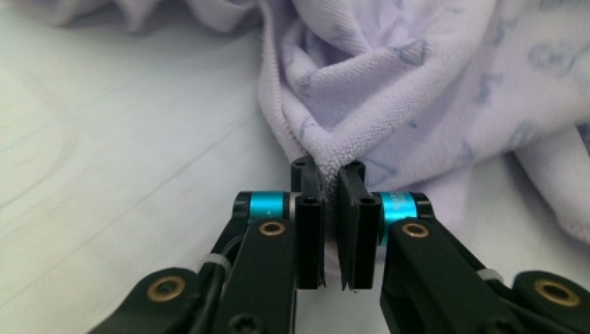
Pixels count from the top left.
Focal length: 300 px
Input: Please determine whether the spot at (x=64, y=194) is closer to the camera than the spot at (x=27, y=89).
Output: Yep
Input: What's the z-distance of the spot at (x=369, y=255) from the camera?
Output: 0.079 m
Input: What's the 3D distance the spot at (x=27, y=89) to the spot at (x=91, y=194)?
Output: 0.070 m
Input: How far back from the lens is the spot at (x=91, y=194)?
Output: 0.121 m
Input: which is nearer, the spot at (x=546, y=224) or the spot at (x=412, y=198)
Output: The spot at (x=412, y=198)
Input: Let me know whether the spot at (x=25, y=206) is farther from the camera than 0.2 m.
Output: Nope
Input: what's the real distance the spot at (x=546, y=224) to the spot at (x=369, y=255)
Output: 0.122 m
